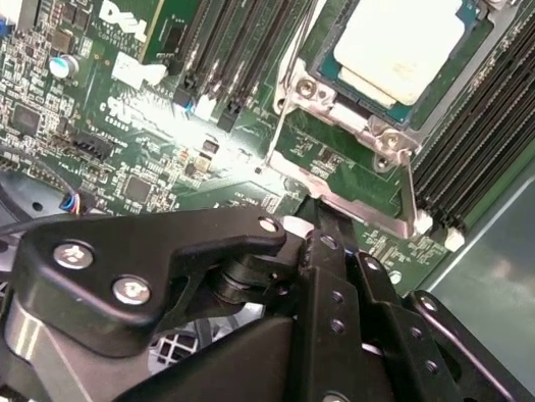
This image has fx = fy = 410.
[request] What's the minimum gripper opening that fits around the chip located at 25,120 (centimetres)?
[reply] 1.2 centimetres
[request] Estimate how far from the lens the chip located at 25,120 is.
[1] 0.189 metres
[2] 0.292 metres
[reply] 1
